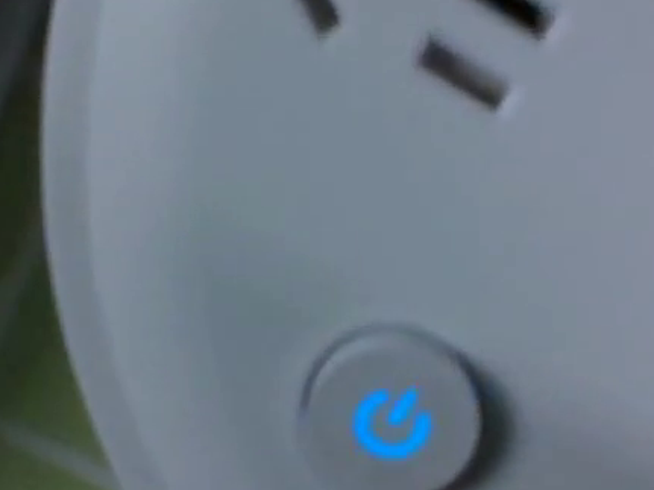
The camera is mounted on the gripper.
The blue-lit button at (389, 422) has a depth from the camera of 12 centimeters.
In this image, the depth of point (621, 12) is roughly 11 centimeters.
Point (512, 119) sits 11 centimeters from the camera.
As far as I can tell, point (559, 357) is 12 centimeters from the camera.
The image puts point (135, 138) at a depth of 12 centimeters.
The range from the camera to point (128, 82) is 12 centimeters.
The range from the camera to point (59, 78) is 12 centimeters.
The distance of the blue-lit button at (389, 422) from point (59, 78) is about 4 centimeters.
